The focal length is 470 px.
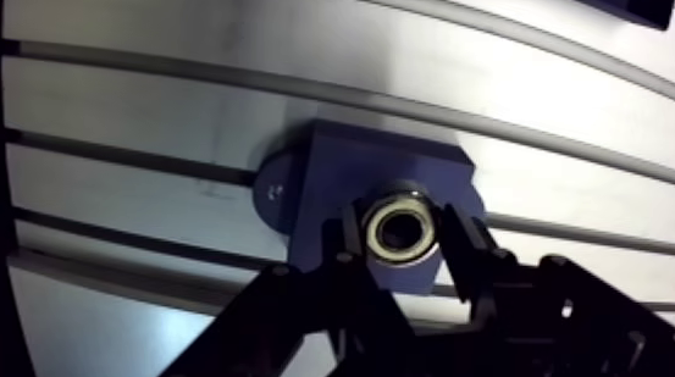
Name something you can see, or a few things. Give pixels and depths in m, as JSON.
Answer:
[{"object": "bearing", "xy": [400, 227], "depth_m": 0.182}, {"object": "housing", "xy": [336, 170], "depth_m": 0.204}]

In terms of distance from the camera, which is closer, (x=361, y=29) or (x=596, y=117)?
(x=361, y=29)

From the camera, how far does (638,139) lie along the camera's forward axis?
22.9 centimetres

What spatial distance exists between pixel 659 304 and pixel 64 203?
1.362 feet

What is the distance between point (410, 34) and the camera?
203mm

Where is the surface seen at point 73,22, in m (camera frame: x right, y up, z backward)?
(-0.127, 0.080, -0.190)

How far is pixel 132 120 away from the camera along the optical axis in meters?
0.214

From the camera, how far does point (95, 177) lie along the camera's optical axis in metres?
0.226

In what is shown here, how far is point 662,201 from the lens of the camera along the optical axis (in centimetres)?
24.8

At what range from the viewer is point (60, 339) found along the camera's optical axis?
0.258m

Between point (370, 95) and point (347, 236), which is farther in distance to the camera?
point (370, 95)

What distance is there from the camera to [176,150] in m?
0.221

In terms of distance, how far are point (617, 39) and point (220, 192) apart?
223 mm

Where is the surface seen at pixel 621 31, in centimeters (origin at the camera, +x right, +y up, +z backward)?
(15.0, 8.1, -20.3)

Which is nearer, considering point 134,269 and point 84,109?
point 84,109

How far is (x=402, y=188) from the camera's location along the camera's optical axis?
183 millimetres

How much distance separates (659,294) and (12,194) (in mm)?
442

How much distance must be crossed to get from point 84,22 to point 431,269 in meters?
0.209
